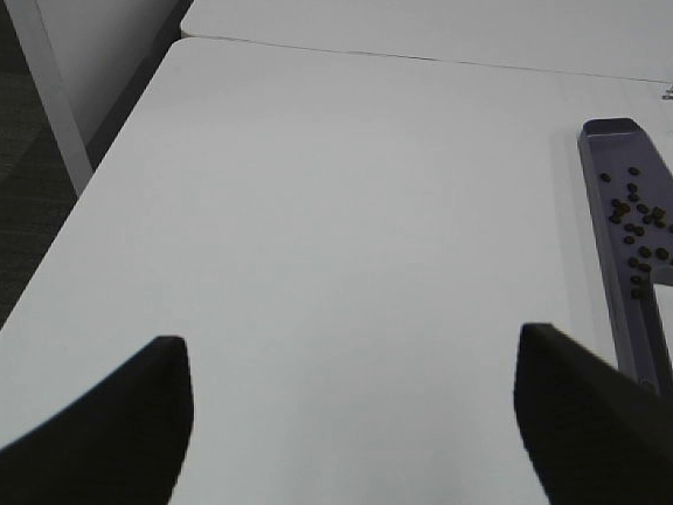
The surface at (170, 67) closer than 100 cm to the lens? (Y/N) Y
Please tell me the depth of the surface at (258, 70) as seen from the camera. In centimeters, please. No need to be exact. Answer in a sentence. The z-distance from the camera to the surface at (258, 70) is 67 cm.
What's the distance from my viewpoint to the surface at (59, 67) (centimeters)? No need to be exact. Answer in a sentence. Along the camera's viewing axis, the surface at (59, 67) is 58 cm out.
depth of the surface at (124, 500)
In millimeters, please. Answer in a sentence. The surface at (124, 500) lies at roughly 91 mm from the camera.
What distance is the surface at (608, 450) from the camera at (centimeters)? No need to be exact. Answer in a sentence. Looking through the camera, the surface at (608, 450) is about 9 cm away.
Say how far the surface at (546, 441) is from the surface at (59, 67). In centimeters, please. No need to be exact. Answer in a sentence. The straight-line distance between the surface at (546, 441) and the surface at (59, 67) is 61 cm.
